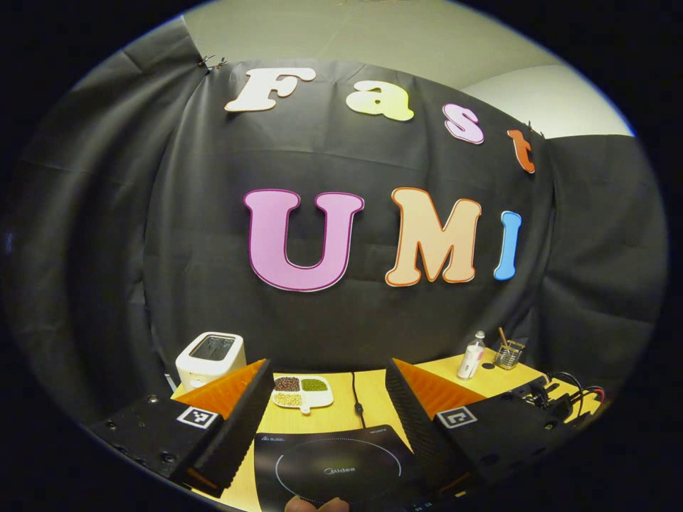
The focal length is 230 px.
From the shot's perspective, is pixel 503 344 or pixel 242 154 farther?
pixel 503 344

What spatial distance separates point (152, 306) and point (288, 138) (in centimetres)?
67.9

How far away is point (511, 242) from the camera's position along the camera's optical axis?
666mm

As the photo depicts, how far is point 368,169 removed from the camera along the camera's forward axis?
1.819ft

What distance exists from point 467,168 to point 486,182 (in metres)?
0.092

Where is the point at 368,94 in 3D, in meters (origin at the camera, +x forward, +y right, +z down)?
(0.549, 0.094, -0.586)

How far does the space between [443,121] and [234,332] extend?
0.999 m

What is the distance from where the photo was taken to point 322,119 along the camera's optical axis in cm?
53.2

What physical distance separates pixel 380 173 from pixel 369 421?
690 mm

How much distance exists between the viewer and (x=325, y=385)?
0.508 metres

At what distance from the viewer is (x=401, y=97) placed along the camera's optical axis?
0.562 m

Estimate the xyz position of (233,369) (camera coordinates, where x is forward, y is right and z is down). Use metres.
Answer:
(0.378, -0.221, 0.268)

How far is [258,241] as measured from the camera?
532 mm

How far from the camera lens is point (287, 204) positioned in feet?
1.743

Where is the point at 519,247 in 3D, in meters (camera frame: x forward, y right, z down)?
(0.684, 0.693, -0.039)

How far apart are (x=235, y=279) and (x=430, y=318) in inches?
22.77

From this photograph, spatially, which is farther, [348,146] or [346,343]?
[346,343]

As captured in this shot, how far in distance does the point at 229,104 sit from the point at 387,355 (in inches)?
40.49

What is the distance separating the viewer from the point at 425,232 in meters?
0.585

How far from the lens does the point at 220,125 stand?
49.3 cm

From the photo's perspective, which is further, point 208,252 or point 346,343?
point 346,343
